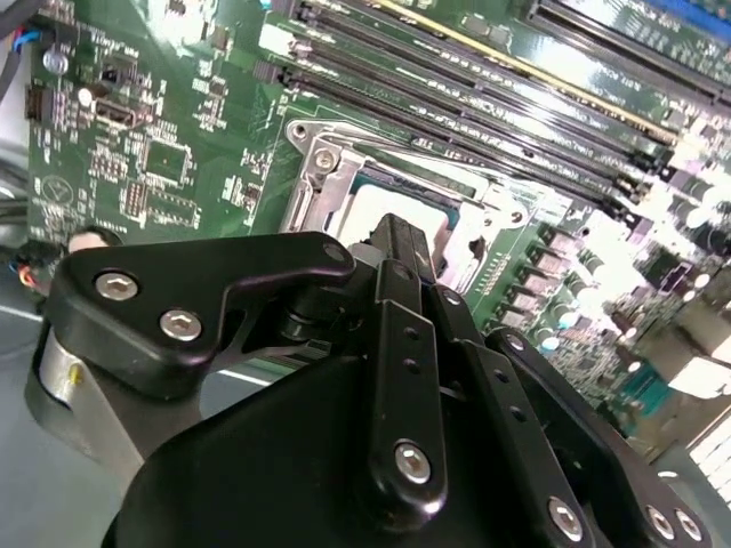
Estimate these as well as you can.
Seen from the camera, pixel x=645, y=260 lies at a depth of 0.20 metres.
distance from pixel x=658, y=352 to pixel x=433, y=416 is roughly 0.19 metres
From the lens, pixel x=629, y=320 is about 0.21 metres away.
